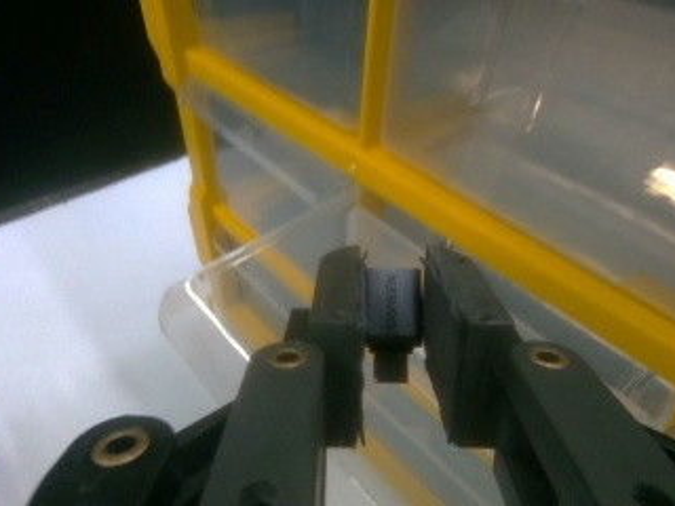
> Is the surface at <136, 167> in front of the surface at <458, 140>, as seen from the camera?
Nope
> Point to a yellow crossbar, then give the depth in metres.
<486, 232>, 0.14 metres
> depth of the surface at <127, 226>
Roughly is fine.
0.45 metres
